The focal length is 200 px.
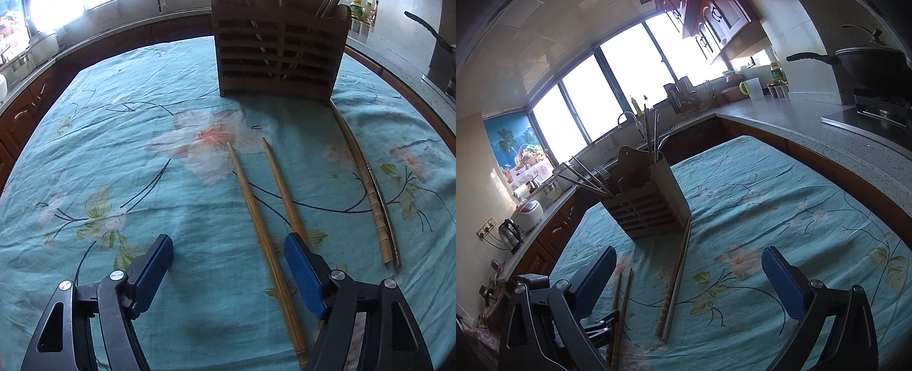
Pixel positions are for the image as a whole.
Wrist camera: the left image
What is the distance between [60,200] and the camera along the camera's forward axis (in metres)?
0.14

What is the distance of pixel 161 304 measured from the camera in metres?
0.10

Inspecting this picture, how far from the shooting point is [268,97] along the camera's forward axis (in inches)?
8.71

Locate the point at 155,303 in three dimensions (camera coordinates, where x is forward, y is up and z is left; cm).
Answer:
(9.8, -7.2, 4.4)

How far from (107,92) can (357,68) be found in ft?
1.78

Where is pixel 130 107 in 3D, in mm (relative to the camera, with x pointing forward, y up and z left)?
(222, 102, 127)

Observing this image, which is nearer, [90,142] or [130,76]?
[90,142]

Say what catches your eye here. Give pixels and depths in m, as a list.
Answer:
- metal chopstick (389, 232): 0.114 m
- ridged bamboo chopstick (368, 186): 0.142 m
- teal floral cloth (125, 173): 0.157 m
- slatted wooden utensil holder (278, 49): 0.170 m

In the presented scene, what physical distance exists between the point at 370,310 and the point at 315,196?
96 millimetres

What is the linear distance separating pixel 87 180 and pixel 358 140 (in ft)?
0.94

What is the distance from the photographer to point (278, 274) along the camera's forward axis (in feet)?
0.35

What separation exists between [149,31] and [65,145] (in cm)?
111.8

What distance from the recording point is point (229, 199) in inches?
5.54

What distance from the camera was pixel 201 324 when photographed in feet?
0.30

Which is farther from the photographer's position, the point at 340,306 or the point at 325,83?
the point at 325,83

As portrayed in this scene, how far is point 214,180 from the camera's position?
15.1 cm

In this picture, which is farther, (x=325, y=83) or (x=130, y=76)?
(x=130, y=76)

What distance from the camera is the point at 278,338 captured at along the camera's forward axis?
0.09 meters
